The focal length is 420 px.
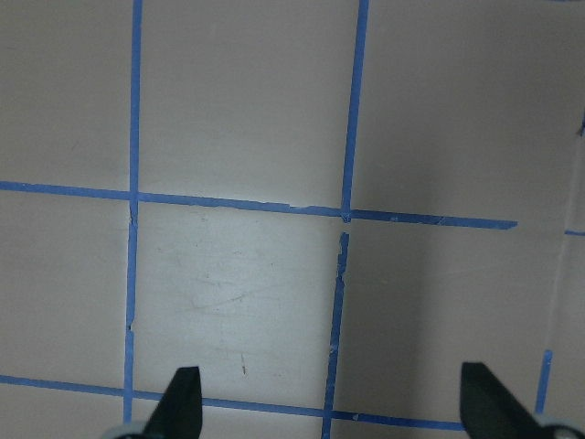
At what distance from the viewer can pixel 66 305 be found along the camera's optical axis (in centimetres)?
50.2

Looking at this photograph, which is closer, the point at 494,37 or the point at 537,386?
the point at 494,37

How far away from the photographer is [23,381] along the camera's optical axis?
1.702 feet

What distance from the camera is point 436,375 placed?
488 millimetres

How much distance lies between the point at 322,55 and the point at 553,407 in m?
0.475

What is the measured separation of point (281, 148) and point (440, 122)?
172mm

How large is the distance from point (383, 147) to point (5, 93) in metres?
0.425

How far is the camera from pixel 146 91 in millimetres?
464

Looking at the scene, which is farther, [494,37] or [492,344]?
[492,344]

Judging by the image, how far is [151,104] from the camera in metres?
0.466

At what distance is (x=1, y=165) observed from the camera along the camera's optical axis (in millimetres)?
485

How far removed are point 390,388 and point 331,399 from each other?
70mm

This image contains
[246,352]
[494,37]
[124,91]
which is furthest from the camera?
[246,352]

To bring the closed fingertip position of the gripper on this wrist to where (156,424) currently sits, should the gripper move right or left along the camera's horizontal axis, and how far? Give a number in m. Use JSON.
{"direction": "left", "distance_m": 0.049}

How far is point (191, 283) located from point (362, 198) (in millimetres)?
218

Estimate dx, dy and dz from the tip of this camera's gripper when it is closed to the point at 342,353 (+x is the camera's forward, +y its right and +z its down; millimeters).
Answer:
(331, 42, 96)

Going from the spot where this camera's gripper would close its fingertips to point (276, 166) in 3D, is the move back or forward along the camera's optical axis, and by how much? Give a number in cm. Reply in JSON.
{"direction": "forward", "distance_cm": 30.7}

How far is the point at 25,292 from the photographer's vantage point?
1.651 feet

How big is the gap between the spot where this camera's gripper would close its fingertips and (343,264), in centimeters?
32.0

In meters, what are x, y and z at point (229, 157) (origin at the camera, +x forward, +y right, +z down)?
(0.469, -0.072, -0.070)

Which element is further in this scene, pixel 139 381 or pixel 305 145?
pixel 139 381

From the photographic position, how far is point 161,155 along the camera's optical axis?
47.3 centimetres

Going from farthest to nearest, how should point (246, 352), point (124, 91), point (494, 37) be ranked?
point (246, 352)
point (124, 91)
point (494, 37)

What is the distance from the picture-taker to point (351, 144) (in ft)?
1.508

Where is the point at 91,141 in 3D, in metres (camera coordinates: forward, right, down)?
(0.475, -0.228, -0.090)

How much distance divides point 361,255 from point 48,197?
36.3cm

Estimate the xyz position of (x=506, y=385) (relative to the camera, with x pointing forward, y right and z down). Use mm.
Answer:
(485, 243, 188)
